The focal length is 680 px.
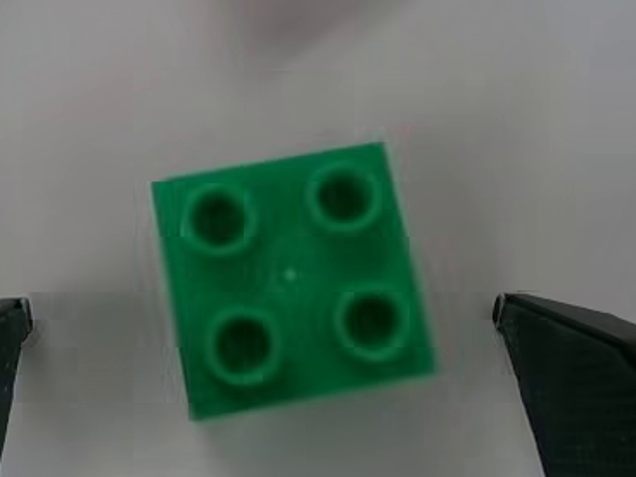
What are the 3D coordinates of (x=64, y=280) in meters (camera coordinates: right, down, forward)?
(-0.039, 0.006, 0.101)

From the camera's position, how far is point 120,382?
97 mm

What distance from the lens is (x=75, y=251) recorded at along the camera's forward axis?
10.2cm

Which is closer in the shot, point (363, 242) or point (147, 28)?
point (363, 242)

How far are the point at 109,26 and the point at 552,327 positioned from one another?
8.3 cm

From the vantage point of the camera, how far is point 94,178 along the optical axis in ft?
0.346

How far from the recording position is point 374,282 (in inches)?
3.32

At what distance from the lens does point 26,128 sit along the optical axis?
4.20 inches

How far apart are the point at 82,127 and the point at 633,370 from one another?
0.084 meters

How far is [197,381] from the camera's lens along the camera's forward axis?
0.081 meters

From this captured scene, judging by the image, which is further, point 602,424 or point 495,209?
point 495,209

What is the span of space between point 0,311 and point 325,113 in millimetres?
59

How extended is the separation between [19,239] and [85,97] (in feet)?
0.084

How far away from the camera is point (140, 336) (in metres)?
0.098

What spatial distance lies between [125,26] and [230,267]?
5.4 cm

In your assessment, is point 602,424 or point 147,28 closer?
point 602,424

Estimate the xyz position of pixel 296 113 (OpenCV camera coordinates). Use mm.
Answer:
(-4, -20, 112)

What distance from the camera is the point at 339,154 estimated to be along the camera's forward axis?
88 mm

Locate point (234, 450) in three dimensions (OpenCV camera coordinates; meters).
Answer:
(-0.012, 0.030, 0.095)

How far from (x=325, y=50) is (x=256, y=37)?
1.2cm

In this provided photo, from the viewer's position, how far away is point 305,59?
116 millimetres
